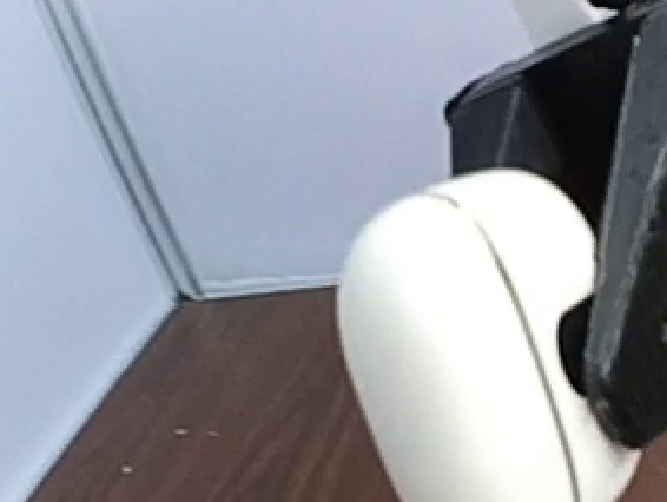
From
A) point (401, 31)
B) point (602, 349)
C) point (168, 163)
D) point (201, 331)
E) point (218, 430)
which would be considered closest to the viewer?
point (602, 349)

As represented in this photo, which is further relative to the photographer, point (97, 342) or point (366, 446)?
point (97, 342)

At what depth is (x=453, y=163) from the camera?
0.534 ft

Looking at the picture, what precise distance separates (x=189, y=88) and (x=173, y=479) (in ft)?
1.365

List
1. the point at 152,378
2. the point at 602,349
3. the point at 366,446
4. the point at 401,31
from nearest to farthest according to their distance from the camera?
the point at 602,349 < the point at 366,446 < the point at 401,31 < the point at 152,378

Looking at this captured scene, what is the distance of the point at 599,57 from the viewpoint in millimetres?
151

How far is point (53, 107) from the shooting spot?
0.809m

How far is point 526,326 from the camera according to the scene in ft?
0.310

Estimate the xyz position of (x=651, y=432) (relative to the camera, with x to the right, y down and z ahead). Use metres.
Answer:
(0.043, 0.024, 0.100)

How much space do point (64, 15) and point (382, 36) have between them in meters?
0.356

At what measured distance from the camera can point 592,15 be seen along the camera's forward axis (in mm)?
162

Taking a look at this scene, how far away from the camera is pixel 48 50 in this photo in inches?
31.96

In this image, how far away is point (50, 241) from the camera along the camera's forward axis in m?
0.780

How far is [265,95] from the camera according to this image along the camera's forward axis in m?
0.800

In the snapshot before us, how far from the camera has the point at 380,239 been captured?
100mm

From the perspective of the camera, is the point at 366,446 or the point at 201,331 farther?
the point at 201,331

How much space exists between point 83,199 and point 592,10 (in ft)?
2.447

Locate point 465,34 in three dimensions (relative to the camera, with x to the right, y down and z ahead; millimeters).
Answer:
(117, -196, 692)

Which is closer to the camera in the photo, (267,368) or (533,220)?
(533,220)

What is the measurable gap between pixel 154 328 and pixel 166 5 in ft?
1.151

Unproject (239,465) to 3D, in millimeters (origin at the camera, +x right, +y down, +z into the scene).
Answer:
(-75, 168, 606)

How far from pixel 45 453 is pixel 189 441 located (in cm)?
16.3
